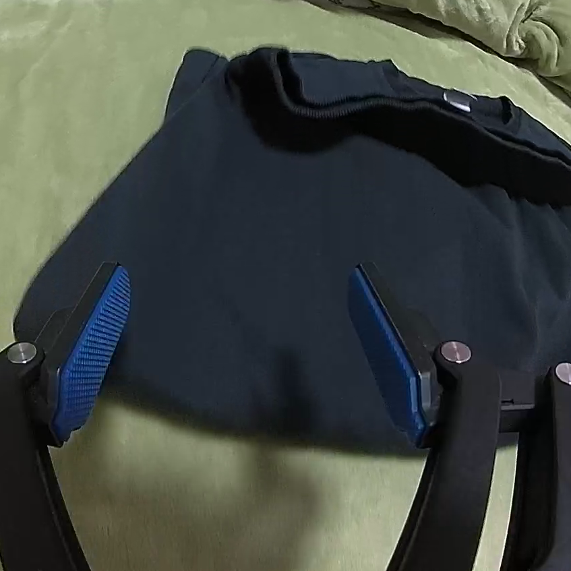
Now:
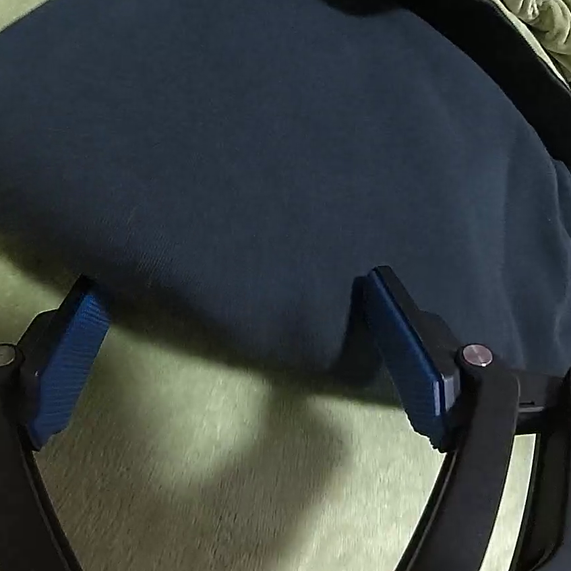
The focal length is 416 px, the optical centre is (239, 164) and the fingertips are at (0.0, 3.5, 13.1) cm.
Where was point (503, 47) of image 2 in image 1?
[451, 139]
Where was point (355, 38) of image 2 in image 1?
[316, 176]
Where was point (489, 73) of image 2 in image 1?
[439, 166]
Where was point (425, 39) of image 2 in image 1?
[375, 157]
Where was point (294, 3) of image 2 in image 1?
[258, 166]
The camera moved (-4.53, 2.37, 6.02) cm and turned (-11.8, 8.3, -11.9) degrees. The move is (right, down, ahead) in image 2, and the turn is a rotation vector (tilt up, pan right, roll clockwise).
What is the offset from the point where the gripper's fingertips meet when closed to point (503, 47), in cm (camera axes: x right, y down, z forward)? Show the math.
In image 1: (451, 139)
Lens distortion: too large to triangulate
Depth ≈ 19.6 cm
Right of the camera ≈ 15.1 cm
Down from the camera ≈ -6.7 cm
Offset = (right, down, depth) − fingertips = (15.1, -6.7, 19.6) − (0.0, 3.5, 13.1) = (15.1, -10.2, 6.5) cm
Is that point where the fingertips would close? no
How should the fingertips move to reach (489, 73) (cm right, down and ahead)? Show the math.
In image 1: (439, 166)
Lens distortion: too large to triangulate
Depth ≈ 21.1 cm
Right of the camera ≈ 14.9 cm
Down from the camera ≈ -5.5 cm
Offset = (right, down, depth) − fingertips = (14.9, -5.5, 21.1) − (0.0, 3.5, 13.1) = (14.9, -9.0, 8.0) cm
Is that point where the fingertips would close? no
